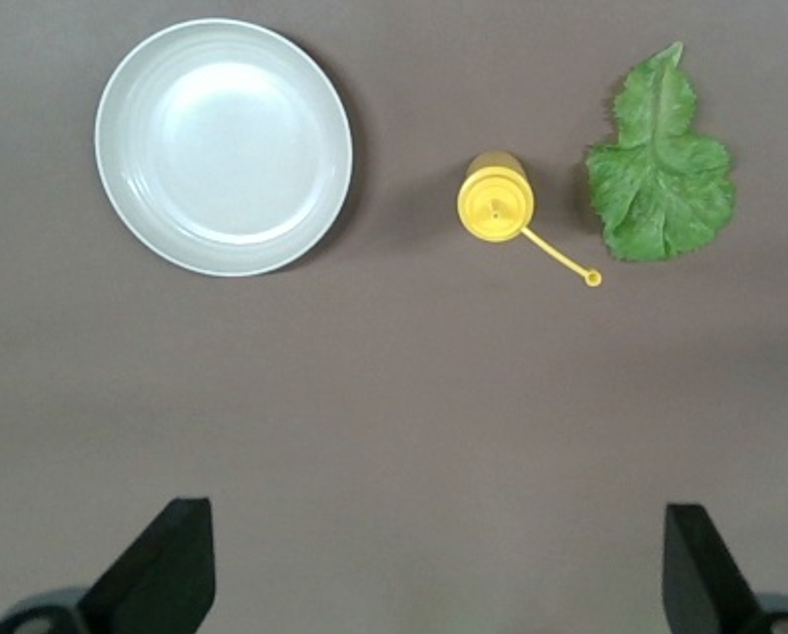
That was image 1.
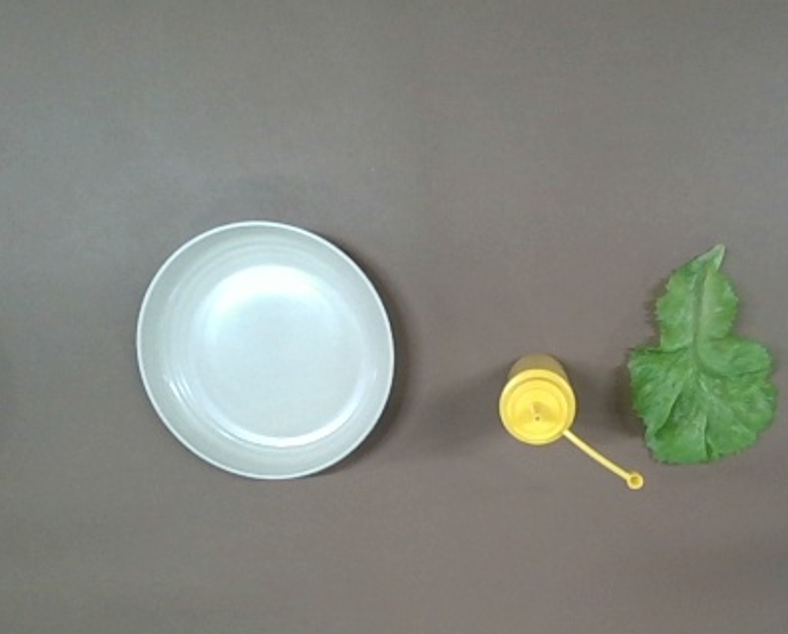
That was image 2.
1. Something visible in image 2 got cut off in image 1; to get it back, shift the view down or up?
Up.
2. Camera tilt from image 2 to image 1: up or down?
Down.
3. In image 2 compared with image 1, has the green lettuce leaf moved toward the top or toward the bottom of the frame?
Toward the bottom.
